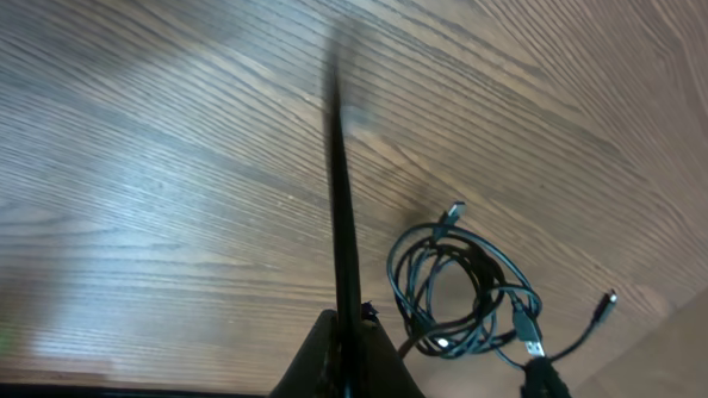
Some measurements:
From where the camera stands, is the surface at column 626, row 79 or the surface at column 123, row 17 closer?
the surface at column 123, row 17
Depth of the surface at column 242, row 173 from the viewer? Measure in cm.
30.1 cm
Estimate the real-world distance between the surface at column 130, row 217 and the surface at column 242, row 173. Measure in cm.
9.1 cm
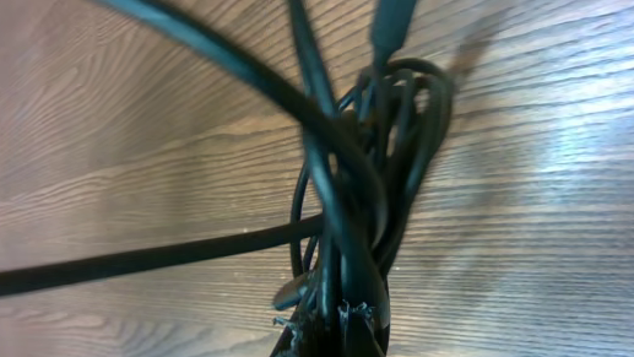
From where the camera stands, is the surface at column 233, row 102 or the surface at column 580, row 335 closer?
the surface at column 580, row 335
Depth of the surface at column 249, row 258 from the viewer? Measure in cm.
31.2 cm
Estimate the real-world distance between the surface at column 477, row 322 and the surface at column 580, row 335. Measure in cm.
4.9 cm
